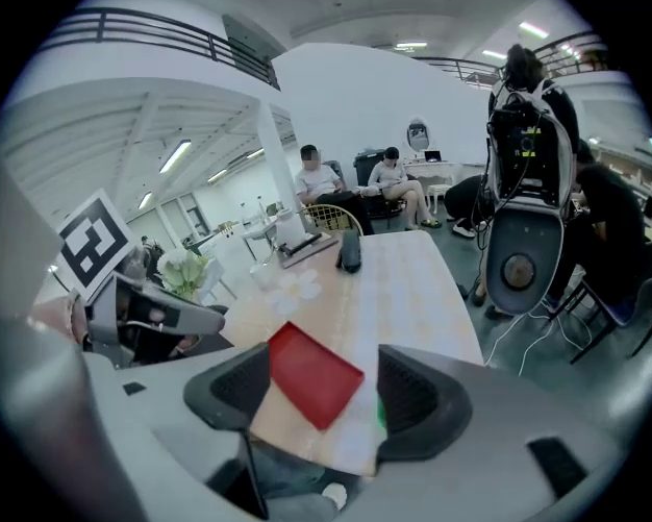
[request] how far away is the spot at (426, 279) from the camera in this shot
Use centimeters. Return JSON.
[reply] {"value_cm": 32.4}
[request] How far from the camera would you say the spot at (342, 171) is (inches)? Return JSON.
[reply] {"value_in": 95.6}
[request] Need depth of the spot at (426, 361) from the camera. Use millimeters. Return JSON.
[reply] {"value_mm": 58}
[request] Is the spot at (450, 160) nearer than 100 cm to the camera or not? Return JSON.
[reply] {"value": false}
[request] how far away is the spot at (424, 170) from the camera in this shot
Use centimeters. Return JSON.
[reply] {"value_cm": 209.2}
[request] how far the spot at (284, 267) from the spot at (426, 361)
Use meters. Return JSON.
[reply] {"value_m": 0.523}
